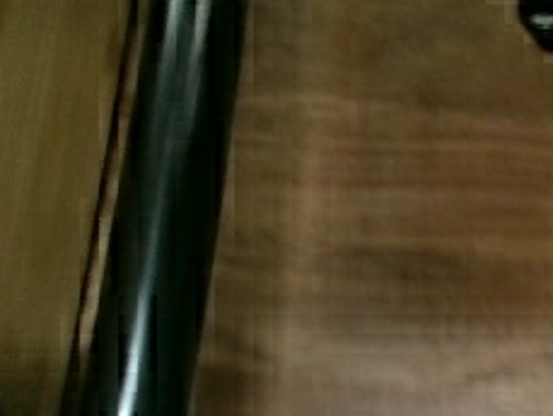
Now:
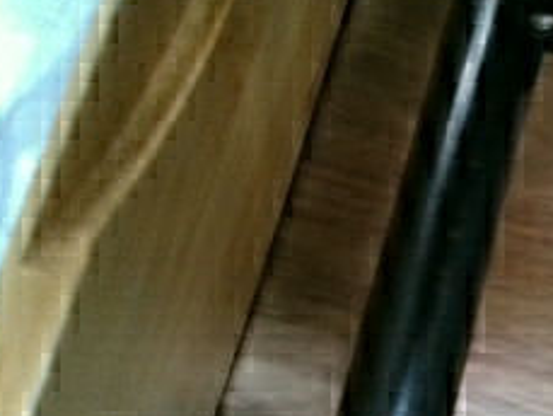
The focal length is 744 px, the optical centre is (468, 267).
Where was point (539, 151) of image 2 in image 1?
[286, 70]
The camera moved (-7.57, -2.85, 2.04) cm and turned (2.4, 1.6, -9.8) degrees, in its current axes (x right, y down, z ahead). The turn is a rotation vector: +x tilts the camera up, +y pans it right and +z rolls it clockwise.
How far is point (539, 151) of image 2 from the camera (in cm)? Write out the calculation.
In image 1: (286, 70)
Lens distortion: small
Without the rotation = (286, 70) rotated by (-2.4, -1.6, 9.8) degrees = (300, 72)
Shift in x = 300 - 539 = -239 px
Pixels from centre = 300 - 468 = -168 px
Depth = (focal length * move right - pixels from centre * move ahead) / shift = (744 * (-7.57) - (-168) * 2.04) / (-239) = (-5632.08 - (-342.72)) / (-239) = -5289.36 / (-239) = 22.1 cm
